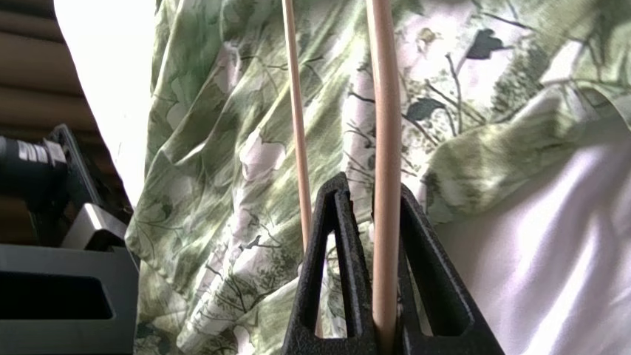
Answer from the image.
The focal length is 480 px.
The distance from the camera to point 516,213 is 21.1 cm.
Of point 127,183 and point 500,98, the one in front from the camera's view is point 500,98.
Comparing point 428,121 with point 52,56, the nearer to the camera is point 428,121.
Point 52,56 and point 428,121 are 149.2 cm apart.
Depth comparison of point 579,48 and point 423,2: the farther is point 423,2.
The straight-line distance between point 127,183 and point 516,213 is 48.7 cm.
